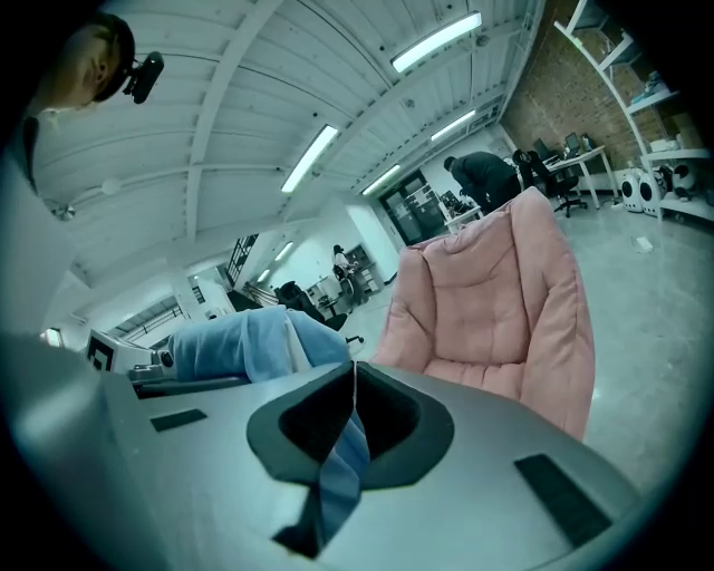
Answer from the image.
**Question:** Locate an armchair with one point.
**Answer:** x=497, y=296

